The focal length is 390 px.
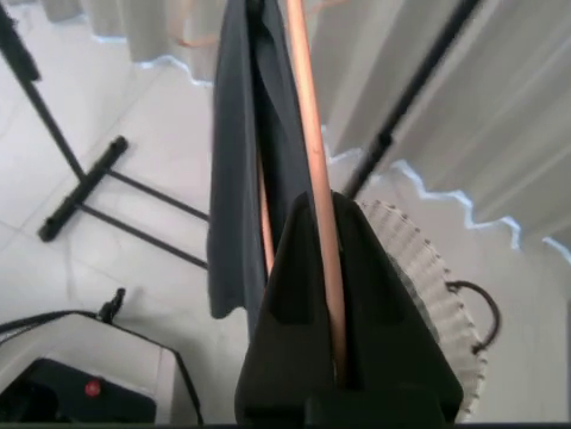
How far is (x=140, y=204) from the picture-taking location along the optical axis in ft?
3.977

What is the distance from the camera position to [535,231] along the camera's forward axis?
52.41 inches

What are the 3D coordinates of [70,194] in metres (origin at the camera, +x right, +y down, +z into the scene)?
(-0.642, -0.059, 1.155)

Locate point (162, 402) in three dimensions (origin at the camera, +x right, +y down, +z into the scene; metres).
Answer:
(-0.256, 0.390, 0.799)

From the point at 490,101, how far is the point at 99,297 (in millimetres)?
1204

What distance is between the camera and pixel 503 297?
1306mm

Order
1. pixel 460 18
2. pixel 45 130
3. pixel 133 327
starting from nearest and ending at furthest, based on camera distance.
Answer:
pixel 460 18
pixel 133 327
pixel 45 130

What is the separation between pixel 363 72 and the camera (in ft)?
3.585

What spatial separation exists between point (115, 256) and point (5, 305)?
0.299 meters

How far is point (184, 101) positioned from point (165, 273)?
2.107 feet

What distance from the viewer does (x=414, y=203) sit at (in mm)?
1384

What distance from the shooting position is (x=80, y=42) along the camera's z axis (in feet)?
4.708

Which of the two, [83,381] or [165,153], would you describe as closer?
[83,381]

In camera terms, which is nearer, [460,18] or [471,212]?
[460,18]

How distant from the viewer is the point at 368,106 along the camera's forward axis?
46.60 inches

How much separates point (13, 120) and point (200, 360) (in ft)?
3.219

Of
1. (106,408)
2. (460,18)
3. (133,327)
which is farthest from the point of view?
(133,327)

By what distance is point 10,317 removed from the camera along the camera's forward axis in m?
1.021

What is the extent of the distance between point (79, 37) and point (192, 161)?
681mm

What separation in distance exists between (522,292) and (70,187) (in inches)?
60.55

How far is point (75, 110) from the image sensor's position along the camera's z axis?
131.4 cm

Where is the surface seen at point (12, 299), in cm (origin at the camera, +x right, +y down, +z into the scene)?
(-73.7, 23.0, 103.9)

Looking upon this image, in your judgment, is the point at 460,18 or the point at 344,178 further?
the point at 344,178
